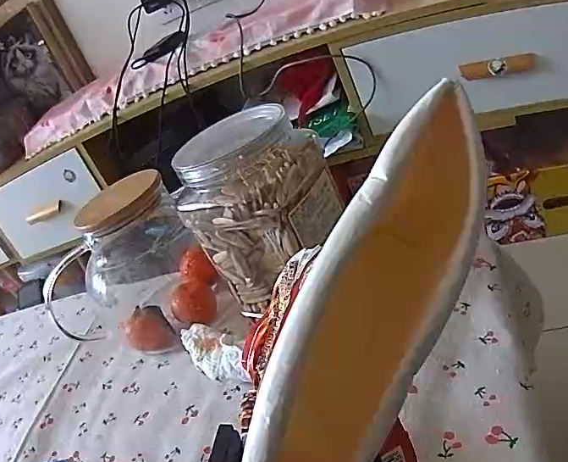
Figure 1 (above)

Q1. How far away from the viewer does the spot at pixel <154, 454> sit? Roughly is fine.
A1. ~339 mm

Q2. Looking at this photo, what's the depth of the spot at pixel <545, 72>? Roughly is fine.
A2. ~752 mm

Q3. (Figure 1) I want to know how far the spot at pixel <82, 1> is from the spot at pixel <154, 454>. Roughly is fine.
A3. ~1148 mm

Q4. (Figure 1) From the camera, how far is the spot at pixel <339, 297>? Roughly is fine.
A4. ~83 mm

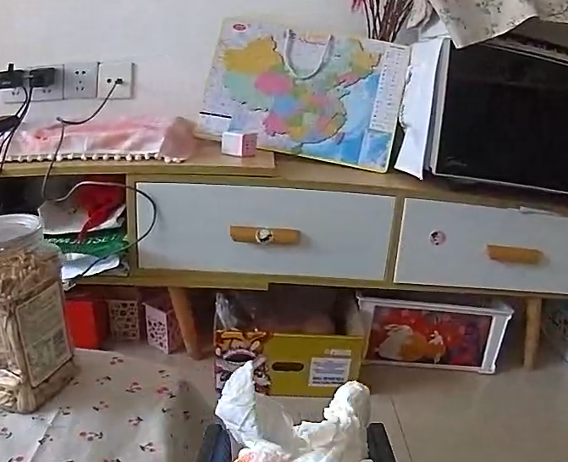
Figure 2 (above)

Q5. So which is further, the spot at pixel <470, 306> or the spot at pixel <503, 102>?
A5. the spot at pixel <470, 306>

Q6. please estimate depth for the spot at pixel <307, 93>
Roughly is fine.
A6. ~1080 mm

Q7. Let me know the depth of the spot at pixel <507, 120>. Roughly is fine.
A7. ~850 mm

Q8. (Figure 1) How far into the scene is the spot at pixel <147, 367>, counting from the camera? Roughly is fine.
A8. ~426 mm

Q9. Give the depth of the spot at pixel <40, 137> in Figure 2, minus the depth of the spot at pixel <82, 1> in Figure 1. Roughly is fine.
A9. -193 mm

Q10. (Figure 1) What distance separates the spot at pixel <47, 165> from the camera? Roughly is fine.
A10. ~1054 mm

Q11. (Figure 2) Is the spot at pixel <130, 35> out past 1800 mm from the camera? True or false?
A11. false

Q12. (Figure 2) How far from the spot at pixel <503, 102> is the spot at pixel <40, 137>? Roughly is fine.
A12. ~856 mm

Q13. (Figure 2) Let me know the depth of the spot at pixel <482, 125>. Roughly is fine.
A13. ~852 mm

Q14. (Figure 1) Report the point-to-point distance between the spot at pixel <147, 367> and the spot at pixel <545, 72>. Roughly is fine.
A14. ~735 mm

